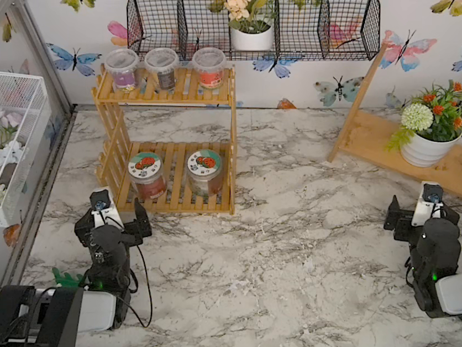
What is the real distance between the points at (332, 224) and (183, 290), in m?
0.38
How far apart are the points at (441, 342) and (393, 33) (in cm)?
72.9
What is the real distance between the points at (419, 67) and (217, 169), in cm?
63.9
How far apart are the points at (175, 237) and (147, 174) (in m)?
0.16
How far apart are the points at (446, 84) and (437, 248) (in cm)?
39.5
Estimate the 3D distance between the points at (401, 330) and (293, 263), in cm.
25.1
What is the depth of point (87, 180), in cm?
107.0
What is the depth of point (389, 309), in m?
0.87
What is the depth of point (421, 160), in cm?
98.6
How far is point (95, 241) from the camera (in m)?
0.70
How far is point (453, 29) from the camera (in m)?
1.06
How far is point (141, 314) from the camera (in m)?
0.86
